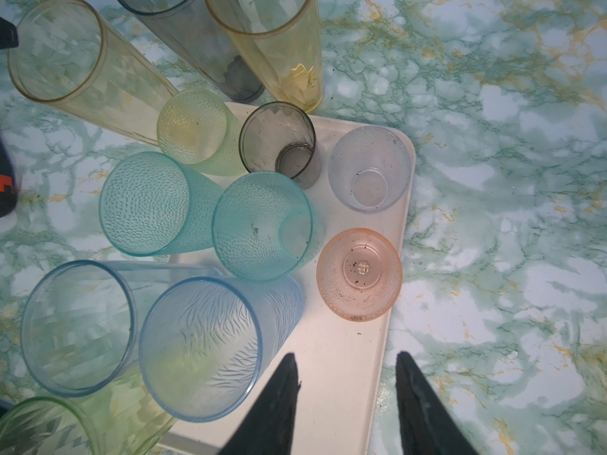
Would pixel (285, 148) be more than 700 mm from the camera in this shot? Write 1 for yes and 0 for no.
0

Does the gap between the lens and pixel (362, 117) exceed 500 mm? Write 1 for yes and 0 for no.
0

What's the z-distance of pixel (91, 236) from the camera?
Roughly 385 mm.

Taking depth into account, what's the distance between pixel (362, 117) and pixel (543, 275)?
Roughly 264 mm.

